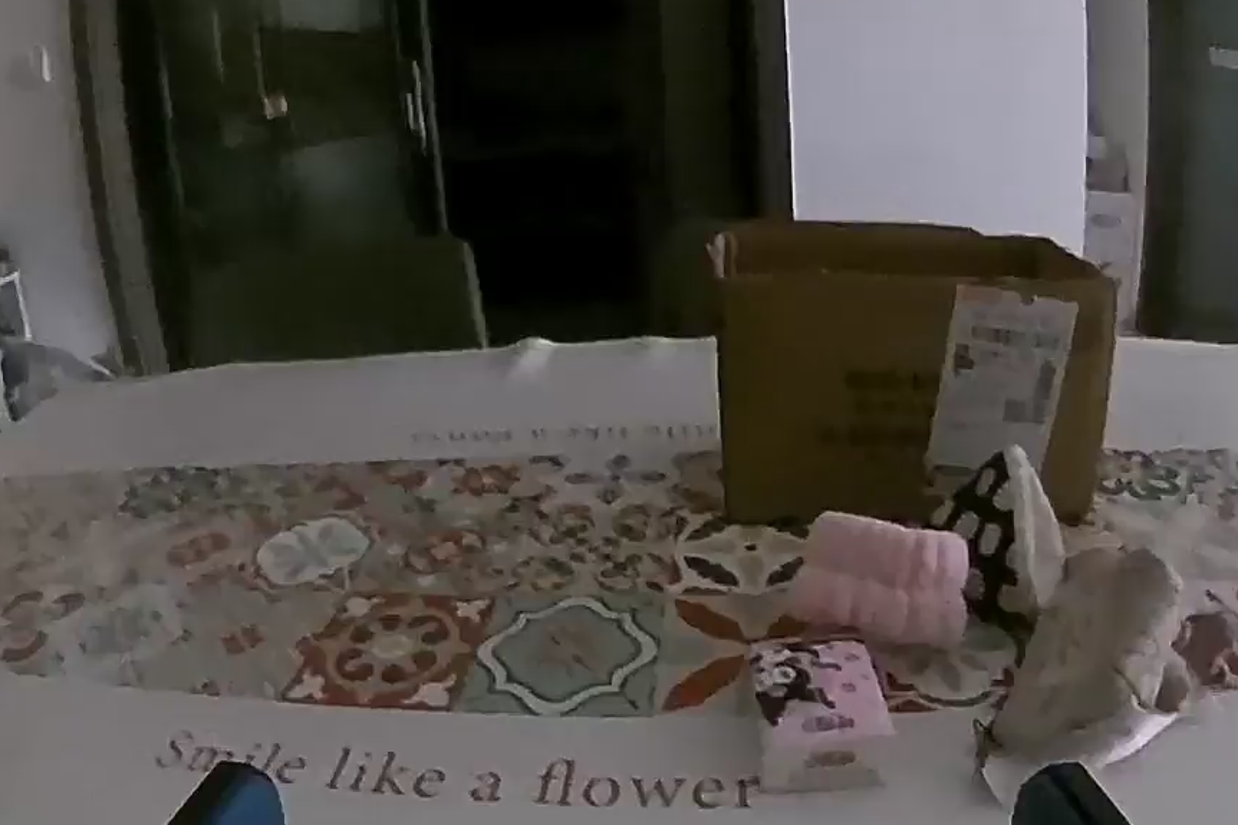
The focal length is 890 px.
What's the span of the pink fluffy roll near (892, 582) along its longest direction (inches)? 3 in
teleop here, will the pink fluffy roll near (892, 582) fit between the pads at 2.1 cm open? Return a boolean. false
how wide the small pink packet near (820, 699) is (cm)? 5 cm
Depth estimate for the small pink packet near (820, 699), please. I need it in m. 0.34 m
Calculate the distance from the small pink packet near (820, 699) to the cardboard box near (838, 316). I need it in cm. 22 cm
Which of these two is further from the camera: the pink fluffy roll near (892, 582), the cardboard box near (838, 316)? the cardboard box
